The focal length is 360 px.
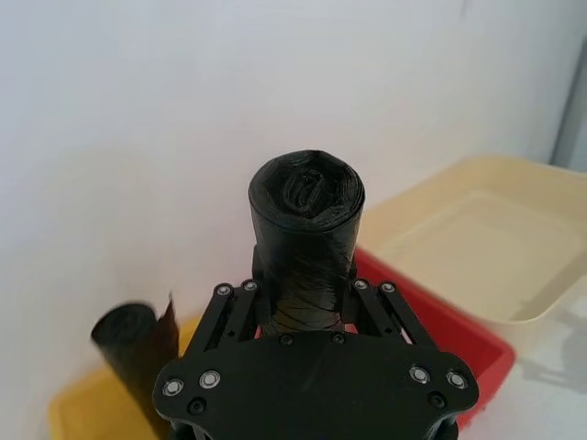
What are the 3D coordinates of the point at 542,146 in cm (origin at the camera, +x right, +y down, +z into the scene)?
(57.2, -17.1, 81.7)

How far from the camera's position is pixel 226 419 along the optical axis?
0.308 ft

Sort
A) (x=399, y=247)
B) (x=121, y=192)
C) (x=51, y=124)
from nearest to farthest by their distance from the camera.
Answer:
(x=51, y=124)
(x=121, y=192)
(x=399, y=247)

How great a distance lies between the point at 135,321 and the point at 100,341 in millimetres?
24

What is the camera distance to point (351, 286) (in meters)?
0.161

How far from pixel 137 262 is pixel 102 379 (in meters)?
0.122

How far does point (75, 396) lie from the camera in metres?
0.337

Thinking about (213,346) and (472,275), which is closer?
(213,346)

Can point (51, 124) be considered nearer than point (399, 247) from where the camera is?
Yes

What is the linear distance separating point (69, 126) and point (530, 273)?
56.6cm

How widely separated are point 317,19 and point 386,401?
0.364 metres

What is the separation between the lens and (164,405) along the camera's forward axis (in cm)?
9.9

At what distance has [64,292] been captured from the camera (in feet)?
1.056

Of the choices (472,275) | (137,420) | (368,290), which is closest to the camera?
(368,290)

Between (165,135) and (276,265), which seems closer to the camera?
(276,265)

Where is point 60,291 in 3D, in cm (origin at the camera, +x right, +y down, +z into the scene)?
(-20.7, 6.3, 31.9)

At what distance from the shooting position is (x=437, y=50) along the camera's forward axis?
48.4 centimetres

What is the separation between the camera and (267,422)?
0.093m

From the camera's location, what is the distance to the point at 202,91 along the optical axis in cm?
31.9

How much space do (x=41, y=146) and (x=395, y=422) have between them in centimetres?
29.2

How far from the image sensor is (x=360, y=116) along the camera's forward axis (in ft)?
1.465

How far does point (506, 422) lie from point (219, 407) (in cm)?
34.2

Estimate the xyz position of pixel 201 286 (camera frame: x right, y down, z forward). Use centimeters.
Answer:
(-10.3, 7.4, 40.6)
